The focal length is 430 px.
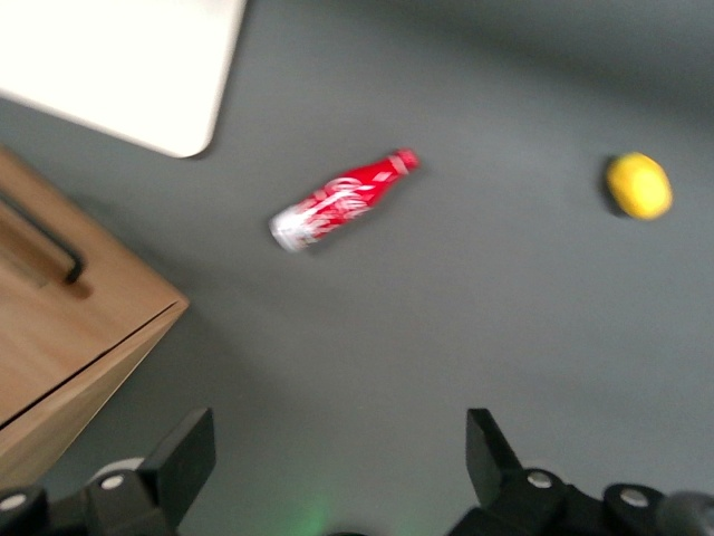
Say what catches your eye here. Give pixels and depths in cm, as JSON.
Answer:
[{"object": "black handle", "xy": [54, 239], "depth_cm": 44.8}, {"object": "cabinet", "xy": [78, 335], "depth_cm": 40.6}]

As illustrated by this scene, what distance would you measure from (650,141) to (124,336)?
649 millimetres

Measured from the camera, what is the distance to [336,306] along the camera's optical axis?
0.592 meters

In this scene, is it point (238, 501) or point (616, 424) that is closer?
point (616, 424)

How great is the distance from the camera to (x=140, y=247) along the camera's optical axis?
0.579m

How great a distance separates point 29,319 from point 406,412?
47.4 centimetres

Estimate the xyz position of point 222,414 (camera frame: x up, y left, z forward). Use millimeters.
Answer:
(-221, 211, 647)

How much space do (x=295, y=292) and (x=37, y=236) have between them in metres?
0.296

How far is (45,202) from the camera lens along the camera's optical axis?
52.0 centimetres

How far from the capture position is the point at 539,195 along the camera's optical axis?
54.2 centimetres

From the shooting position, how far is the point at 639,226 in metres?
0.548

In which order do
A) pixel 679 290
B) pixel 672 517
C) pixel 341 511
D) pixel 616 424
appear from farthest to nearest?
pixel 341 511 → pixel 616 424 → pixel 679 290 → pixel 672 517

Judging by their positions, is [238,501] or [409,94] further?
[238,501]

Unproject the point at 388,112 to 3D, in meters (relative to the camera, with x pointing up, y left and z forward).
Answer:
(0.190, -0.032, 0.522)

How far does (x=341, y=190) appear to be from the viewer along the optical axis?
20.40 inches

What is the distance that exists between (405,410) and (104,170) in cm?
52.7

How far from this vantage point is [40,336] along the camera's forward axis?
374 millimetres

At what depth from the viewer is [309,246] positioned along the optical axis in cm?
56.9
